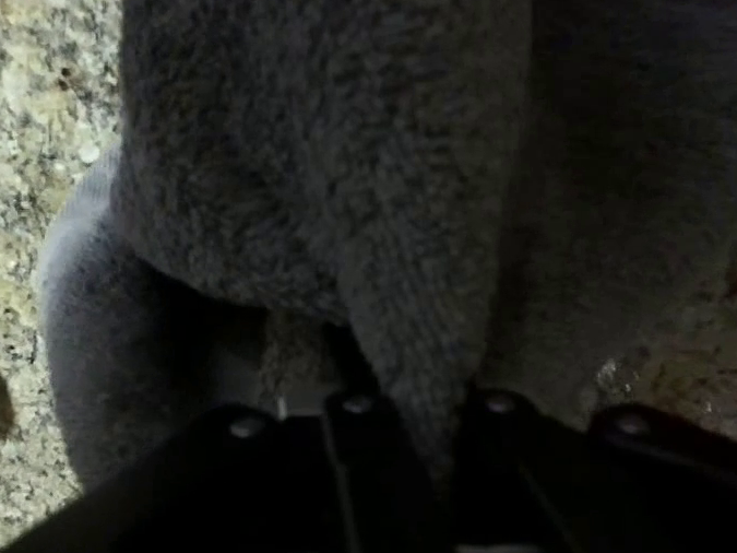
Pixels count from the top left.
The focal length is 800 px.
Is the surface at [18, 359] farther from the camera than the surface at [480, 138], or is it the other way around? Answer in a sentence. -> Between the surface at [18, 359] and the surface at [480, 138], the greater distance from the camera belongs to the surface at [18, 359].
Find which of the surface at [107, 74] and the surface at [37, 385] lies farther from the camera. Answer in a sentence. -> Of the surface at [107, 74] and the surface at [37, 385], the one farther from the camera is the surface at [37, 385].
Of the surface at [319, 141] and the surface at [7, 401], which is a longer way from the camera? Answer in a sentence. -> Of the surface at [319, 141] and the surface at [7, 401], the more remote from the camera is the surface at [7, 401].
